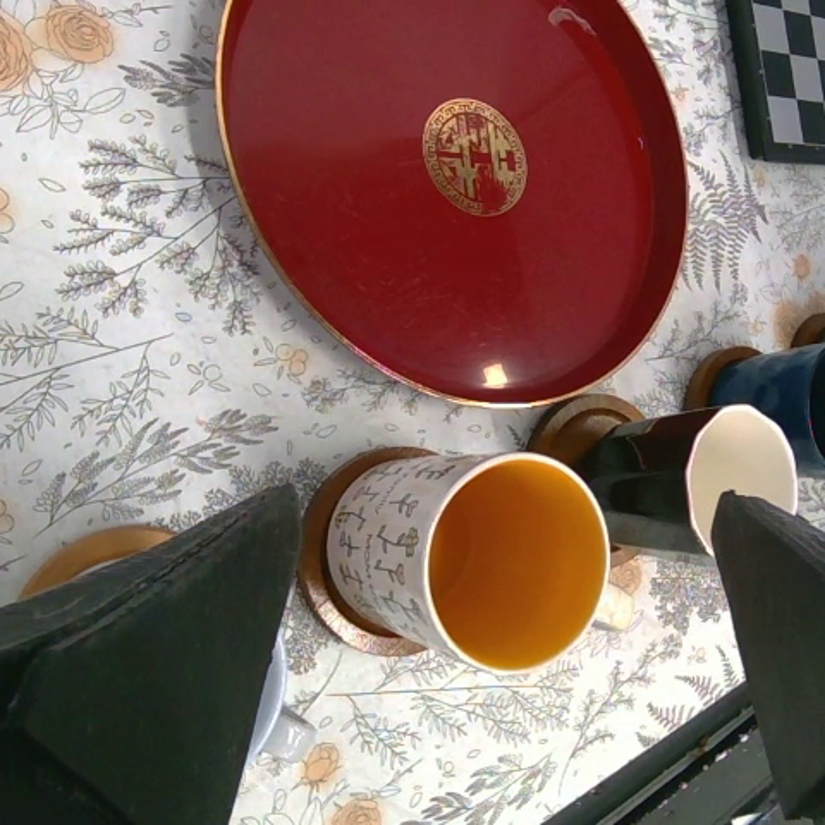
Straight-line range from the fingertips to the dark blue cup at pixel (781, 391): 366 mm.
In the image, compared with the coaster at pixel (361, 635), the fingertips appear higher.
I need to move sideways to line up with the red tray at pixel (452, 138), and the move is 37 mm left.
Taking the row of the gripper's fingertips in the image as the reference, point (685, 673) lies below it.
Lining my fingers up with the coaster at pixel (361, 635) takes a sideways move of 78 mm left.
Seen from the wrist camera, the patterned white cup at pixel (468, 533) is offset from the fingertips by 24 mm left.
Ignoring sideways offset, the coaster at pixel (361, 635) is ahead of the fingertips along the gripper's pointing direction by 76 mm.
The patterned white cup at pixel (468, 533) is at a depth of 379 mm.
